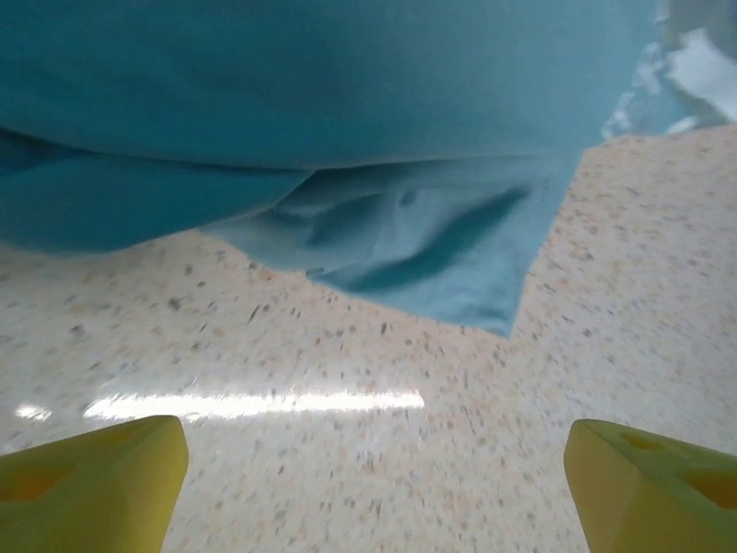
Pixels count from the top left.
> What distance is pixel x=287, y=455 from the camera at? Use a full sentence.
The range from the camera to pixel x=287, y=455 is 0.166 meters.
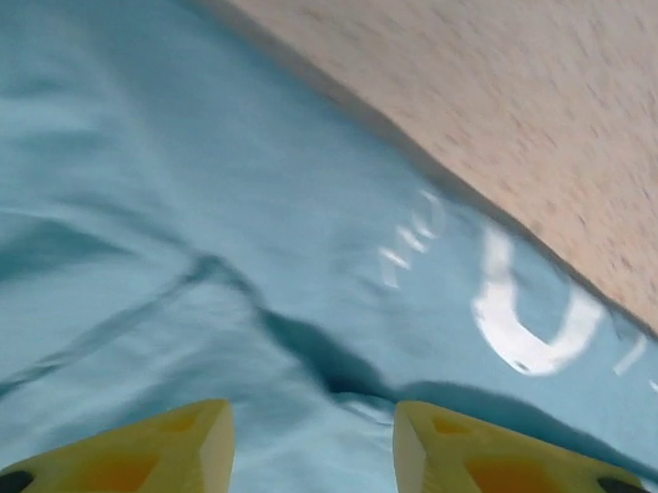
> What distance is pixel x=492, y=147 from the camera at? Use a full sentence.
The range from the camera to pixel x=492, y=147 is 0.223 meters.
